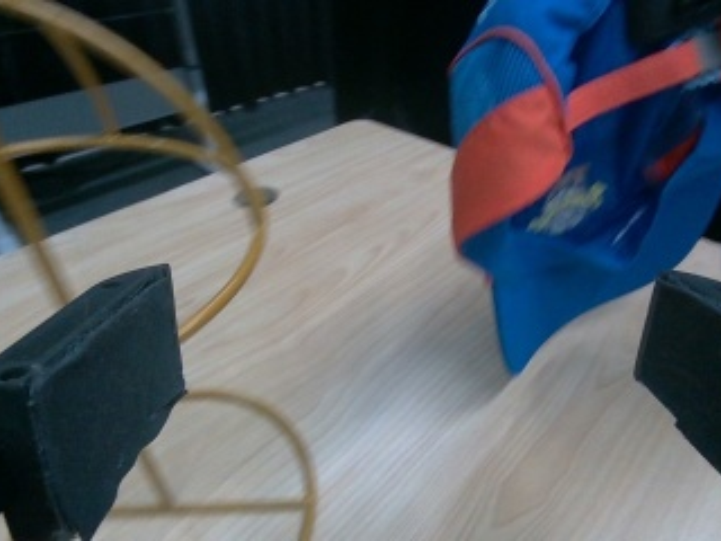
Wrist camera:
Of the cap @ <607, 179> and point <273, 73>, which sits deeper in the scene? point <273, 73>
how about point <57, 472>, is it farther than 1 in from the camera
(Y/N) Y
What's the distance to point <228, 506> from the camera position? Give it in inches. approx. 10.6 in
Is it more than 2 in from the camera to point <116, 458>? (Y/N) Y
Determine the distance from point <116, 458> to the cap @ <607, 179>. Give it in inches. approx. 10.4 in
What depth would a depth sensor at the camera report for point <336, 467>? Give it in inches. approx. 11.4 in
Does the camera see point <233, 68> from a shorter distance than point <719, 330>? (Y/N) N
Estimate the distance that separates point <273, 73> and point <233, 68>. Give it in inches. approx. 8.8 in
